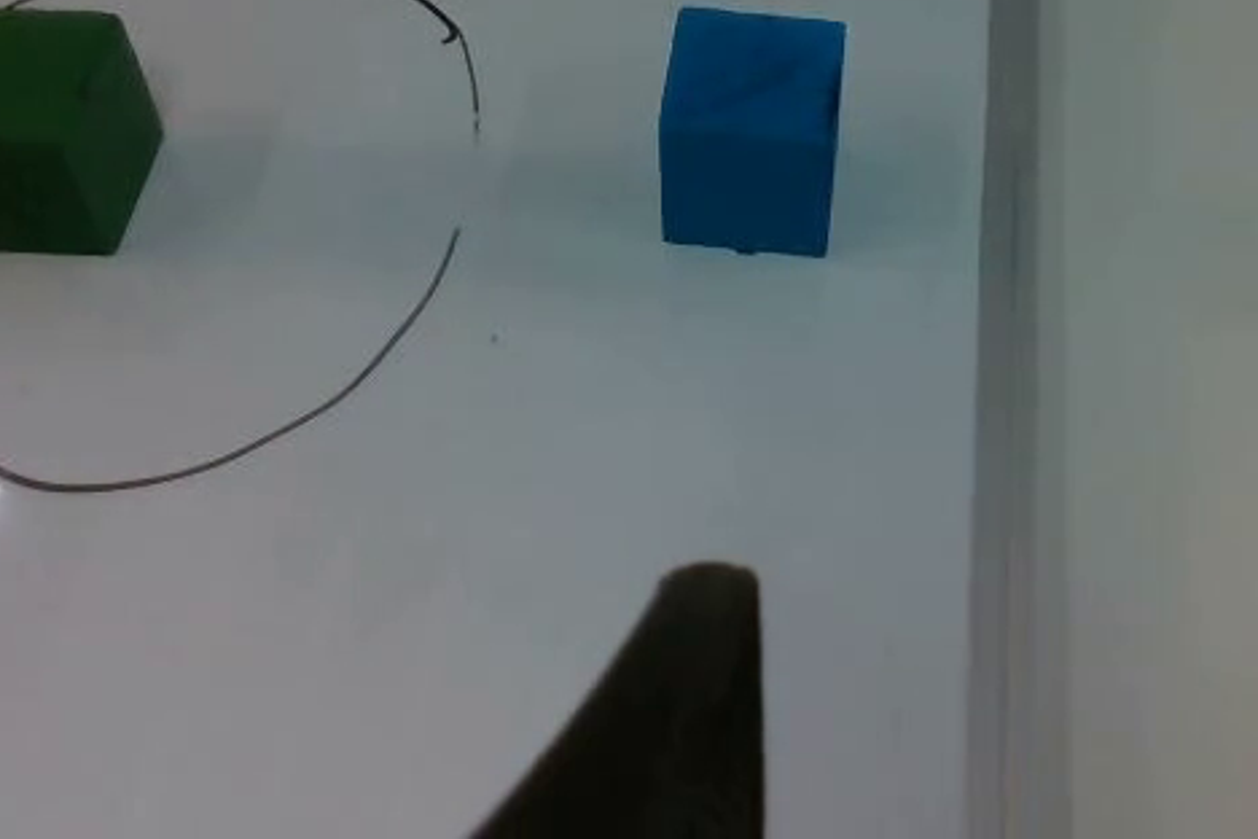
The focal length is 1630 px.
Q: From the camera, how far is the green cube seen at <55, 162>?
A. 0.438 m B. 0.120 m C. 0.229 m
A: A.
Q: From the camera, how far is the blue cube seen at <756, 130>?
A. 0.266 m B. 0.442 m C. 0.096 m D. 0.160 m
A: B.
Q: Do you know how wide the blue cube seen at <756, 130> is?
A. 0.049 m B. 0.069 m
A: A.
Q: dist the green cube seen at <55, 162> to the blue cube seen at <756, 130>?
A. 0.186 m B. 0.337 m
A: A.
